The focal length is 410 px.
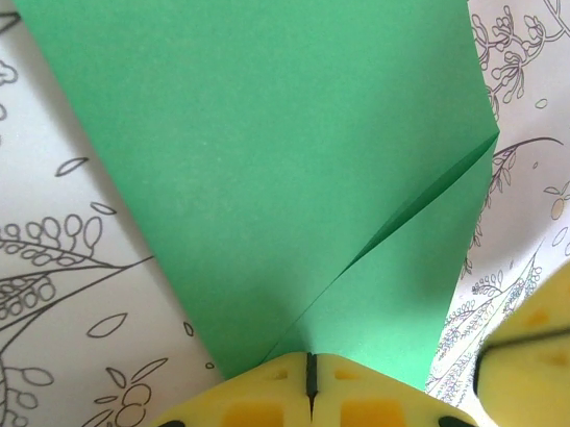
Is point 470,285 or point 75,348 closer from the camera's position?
point 75,348

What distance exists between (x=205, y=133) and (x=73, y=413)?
54mm

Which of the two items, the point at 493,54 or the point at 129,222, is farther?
the point at 493,54

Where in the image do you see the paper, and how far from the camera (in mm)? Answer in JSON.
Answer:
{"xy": [280, 161], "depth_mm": 82}

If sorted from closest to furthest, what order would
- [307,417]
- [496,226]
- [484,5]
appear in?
[307,417]
[484,5]
[496,226]

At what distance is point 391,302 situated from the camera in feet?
0.35

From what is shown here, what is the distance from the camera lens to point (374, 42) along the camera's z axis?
0.09 metres

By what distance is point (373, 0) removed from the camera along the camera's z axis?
8.6 centimetres

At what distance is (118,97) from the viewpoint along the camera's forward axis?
6.5 cm

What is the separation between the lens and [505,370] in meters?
0.08

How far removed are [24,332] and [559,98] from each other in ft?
0.52

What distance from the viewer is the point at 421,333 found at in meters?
0.11

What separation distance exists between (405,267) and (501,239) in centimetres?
4.5

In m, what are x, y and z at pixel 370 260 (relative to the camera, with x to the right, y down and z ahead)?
(0.021, 0.012, 0.099)

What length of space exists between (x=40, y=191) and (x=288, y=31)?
0.05m

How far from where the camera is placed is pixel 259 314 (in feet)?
0.28

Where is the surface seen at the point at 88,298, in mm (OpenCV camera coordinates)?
(-33, 14, 68)

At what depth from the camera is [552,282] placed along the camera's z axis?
0.297ft
